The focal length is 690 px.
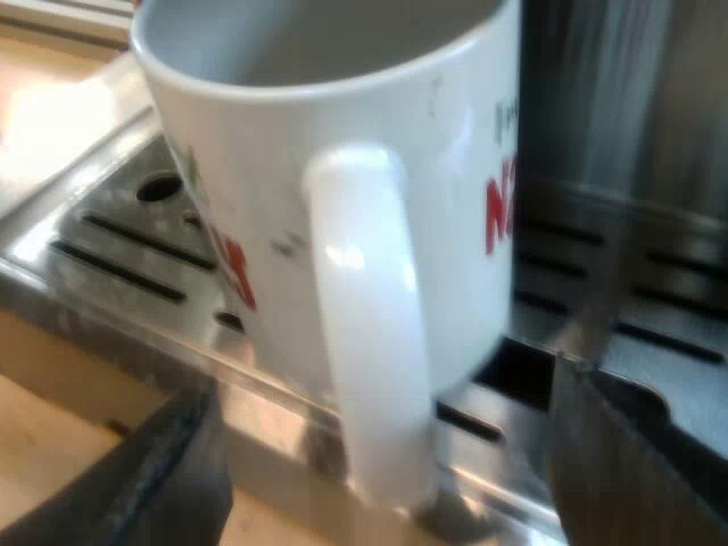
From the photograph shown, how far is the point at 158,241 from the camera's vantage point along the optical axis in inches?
9.73

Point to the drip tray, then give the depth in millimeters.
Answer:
(125, 245), 249 millimeters

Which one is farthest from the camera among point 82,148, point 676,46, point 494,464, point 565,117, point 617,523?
point 82,148

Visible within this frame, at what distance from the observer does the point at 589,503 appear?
101 millimetres

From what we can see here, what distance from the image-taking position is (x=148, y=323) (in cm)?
22.1

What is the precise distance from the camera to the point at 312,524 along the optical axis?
200 millimetres

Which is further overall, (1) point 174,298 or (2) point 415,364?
(1) point 174,298

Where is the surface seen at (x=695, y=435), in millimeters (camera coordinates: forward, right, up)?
(166, 76, -35)

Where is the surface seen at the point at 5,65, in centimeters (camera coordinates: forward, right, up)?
(48.7, -25.7, 15.3)

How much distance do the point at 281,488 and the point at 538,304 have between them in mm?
92

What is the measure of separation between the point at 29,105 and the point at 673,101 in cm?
39.3

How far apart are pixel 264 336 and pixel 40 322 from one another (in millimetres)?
93

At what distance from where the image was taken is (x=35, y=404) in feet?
0.907

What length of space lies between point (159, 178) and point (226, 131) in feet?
0.503

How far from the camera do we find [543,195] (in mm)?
236

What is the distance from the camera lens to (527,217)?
9.03 inches

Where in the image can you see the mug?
[341,148]

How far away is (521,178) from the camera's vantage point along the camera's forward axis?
244 mm

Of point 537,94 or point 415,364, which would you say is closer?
point 415,364
